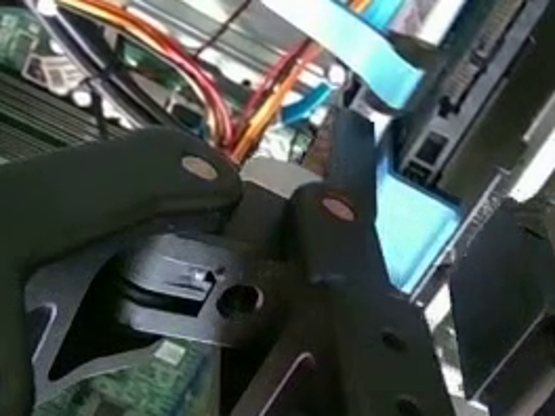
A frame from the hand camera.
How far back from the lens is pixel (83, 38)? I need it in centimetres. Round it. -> ~27 cm
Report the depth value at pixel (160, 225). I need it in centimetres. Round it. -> ~10 cm
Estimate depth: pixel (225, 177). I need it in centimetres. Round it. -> ~11 cm
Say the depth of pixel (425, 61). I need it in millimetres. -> ~142 mm
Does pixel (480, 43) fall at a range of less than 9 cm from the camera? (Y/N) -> N
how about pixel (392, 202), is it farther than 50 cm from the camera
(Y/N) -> N
